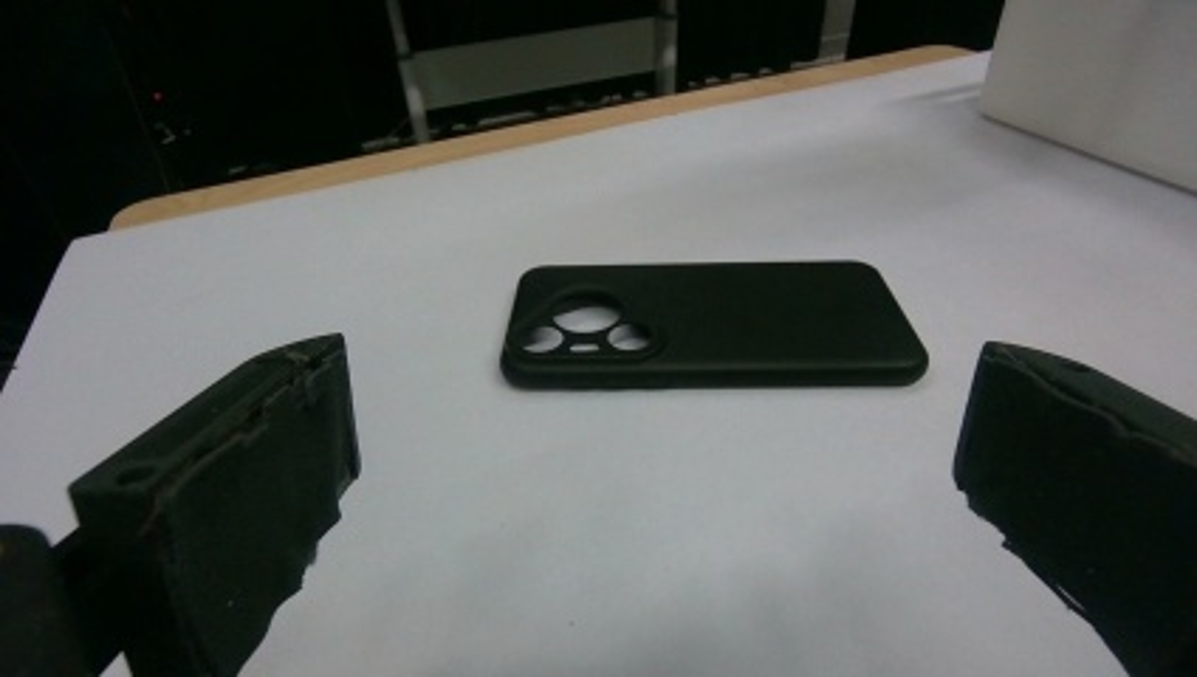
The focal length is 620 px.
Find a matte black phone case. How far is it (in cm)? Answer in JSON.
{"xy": [729, 325], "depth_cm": 24.8}
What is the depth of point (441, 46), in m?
1.601
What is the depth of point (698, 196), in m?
0.363
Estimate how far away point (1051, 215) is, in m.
0.329
